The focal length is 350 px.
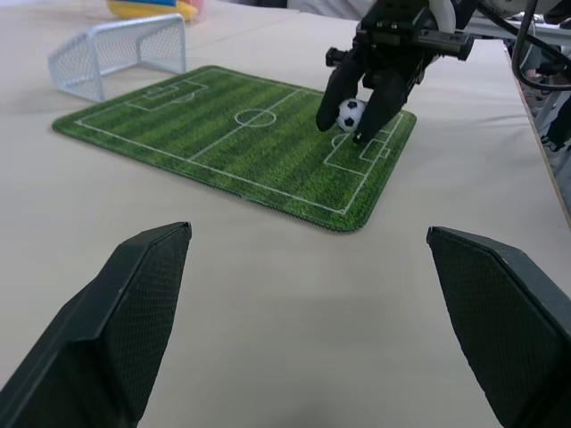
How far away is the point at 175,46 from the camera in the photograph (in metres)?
0.37

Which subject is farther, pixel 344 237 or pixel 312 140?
pixel 312 140

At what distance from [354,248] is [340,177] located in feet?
0.20

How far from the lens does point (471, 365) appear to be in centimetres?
7.9

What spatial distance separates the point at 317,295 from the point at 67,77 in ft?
0.97

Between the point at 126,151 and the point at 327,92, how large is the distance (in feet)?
0.48

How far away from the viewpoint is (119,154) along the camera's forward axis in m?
0.23

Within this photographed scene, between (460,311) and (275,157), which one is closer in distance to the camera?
(460,311)

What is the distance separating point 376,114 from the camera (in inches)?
9.16

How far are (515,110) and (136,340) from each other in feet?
1.39

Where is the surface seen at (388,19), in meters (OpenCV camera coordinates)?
(0.068, -0.129, 0.229)

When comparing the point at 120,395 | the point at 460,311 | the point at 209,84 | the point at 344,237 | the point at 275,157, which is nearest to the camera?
the point at 120,395

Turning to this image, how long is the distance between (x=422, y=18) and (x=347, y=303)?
0.20 metres

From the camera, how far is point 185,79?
0.35 meters

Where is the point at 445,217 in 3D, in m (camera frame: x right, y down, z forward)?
(0.093, 0.001, 0.204)

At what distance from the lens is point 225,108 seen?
29.8cm

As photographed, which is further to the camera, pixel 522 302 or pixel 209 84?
pixel 209 84

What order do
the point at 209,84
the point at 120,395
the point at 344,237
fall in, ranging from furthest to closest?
the point at 209,84 → the point at 344,237 → the point at 120,395

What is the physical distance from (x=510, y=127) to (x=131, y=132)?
1.088 ft

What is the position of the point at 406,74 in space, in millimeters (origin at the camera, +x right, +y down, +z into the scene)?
(80, -93, 231)

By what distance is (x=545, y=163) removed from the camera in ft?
0.89

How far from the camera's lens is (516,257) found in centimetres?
7.3

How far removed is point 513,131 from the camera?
1.049ft
